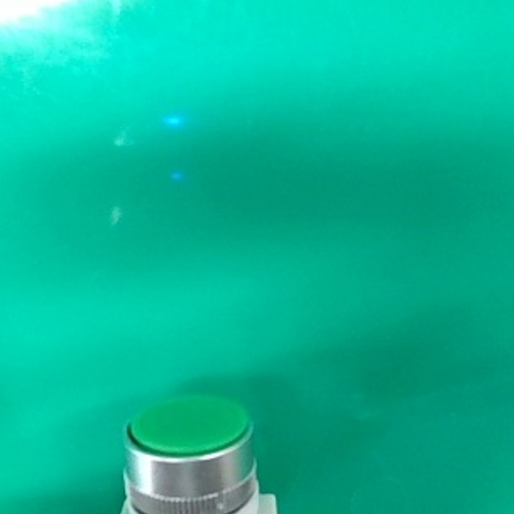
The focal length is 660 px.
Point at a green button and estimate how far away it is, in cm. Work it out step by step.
Pixel: (195, 423)
Edges: (131, 426), (247, 426)
Size in the image = 247 - 131 = 116 px
True size ~ 2.4 cm
Distance = focal length * true size / size in the image = 660 * 2.4 / 116 = 13.7 cm
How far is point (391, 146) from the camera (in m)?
0.143
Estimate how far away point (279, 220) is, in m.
0.147
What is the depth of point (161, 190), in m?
0.143
